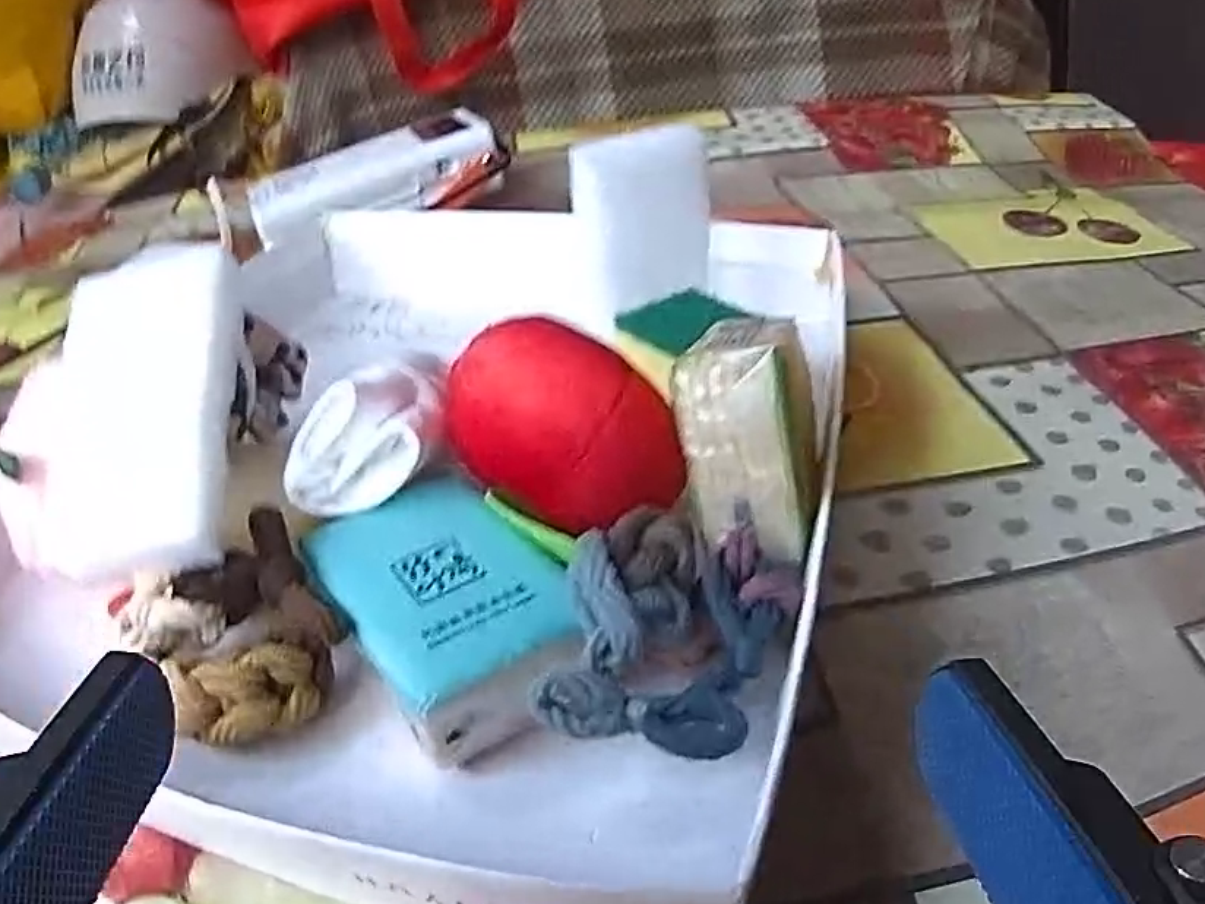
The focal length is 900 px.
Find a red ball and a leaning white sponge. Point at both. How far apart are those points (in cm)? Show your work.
Red ball: pixel (566, 424), depth: about 22.0 cm
Leaning white sponge: pixel (146, 432), depth: about 21.1 cm
Difference across the image: about 10.5 cm
Depth difference = 22.0 - 21.1 = 0.9 cm
Total distance = sqrt(difference across the image^2 + depth difference^2) = sqrt(10.5^2 + 0.9^2) = 10.5 cm
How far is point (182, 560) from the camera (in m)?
0.207
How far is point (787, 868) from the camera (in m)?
0.164
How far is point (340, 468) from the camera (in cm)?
23.0
